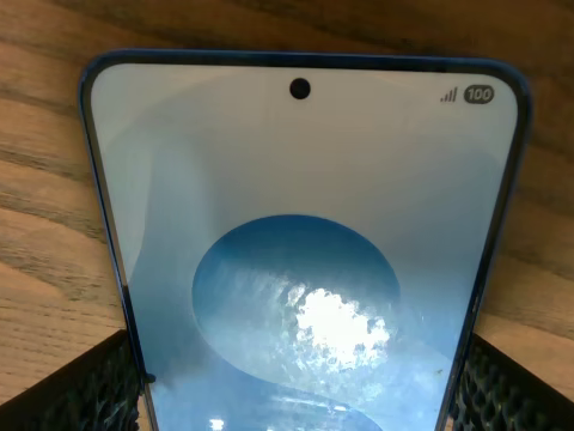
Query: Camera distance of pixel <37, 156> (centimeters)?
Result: 8.0 centimeters
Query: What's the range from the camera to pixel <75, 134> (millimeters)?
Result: 77 millimeters
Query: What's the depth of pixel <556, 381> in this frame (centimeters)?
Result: 10.1 centimeters
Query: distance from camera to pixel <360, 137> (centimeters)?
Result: 6.9 centimeters
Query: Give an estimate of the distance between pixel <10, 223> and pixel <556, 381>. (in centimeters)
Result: 14.1 centimeters
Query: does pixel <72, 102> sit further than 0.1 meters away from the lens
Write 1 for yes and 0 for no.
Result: 0
